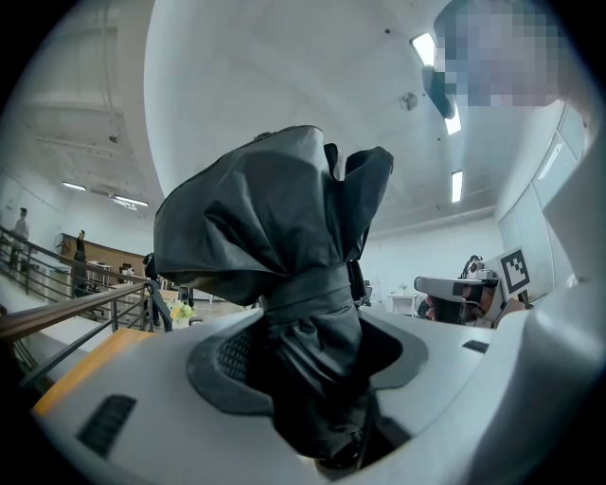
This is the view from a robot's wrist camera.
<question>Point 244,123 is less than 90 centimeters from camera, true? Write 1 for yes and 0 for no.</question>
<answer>0</answer>
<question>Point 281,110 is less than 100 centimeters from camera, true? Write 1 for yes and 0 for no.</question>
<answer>0</answer>
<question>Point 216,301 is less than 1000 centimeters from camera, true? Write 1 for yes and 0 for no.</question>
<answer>1</answer>
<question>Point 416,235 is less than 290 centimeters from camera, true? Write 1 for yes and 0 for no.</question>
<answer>0</answer>
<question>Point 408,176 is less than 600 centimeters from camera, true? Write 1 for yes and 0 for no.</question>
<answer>1</answer>
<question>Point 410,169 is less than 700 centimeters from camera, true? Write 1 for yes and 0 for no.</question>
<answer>1</answer>
